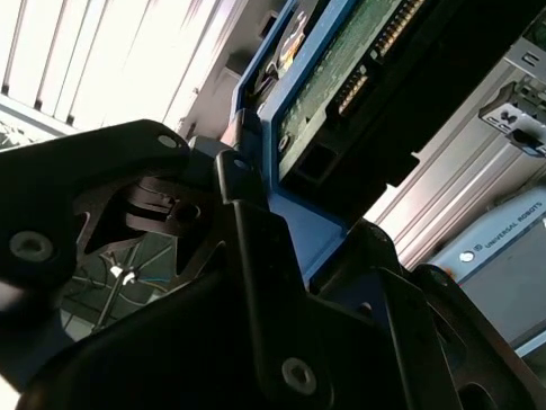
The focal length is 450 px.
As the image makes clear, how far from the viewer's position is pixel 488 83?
0.485 meters

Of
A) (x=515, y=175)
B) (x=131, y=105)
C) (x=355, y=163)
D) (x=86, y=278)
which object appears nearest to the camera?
(x=355, y=163)

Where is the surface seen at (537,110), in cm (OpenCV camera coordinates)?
(21.1, -7.5, 36.2)

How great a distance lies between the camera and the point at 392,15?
111 millimetres

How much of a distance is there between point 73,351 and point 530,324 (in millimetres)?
714

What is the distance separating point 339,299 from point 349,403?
42 mm

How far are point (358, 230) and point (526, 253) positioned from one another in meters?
0.527

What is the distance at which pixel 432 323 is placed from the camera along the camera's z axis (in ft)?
0.316

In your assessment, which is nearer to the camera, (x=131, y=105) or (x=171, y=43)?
(x=171, y=43)

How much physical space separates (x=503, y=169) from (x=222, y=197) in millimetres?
525

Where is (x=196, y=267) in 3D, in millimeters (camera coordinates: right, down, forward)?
(-18, 15, 103)

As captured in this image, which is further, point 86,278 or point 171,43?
point 86,278

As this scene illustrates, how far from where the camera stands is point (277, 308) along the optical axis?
7.8 centimetres

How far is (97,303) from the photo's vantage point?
1894 millimetres

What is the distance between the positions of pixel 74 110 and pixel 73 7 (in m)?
0.119

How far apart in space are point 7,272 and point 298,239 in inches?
3.27

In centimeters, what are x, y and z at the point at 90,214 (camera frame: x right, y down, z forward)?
(-3.8, 0.2, 9.1)

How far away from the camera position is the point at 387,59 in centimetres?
11.3

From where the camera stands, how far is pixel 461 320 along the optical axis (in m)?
0.115

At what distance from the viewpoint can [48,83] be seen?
1.622 feet

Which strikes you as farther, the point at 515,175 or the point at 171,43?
the point at 515,175

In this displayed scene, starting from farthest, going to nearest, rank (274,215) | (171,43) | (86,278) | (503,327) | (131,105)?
(86,278) > (503,327) > (131,105) > (171,43) > (274,215)

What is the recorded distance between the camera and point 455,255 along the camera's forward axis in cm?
57.0
